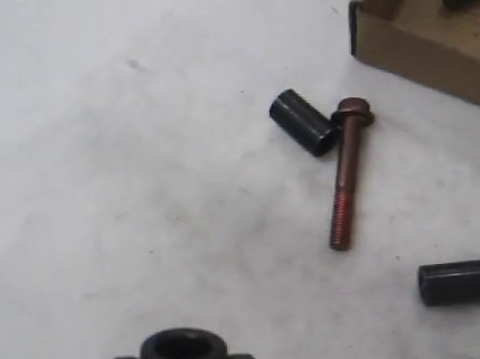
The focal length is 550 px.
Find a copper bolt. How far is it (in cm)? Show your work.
Pixel: (354, 114)
Edges: (330, 237), (357, 98)
Apparent span = sqrt((357 - 330)**2 + (237 - 98)**2) = 142 px
True span ~ 6.9 cm
Depth = focal length * true span / apparent span = 550 * 6.9 / 142 = 26.7 cm
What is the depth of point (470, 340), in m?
0.23
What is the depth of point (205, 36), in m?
0.32
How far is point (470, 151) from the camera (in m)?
0.26
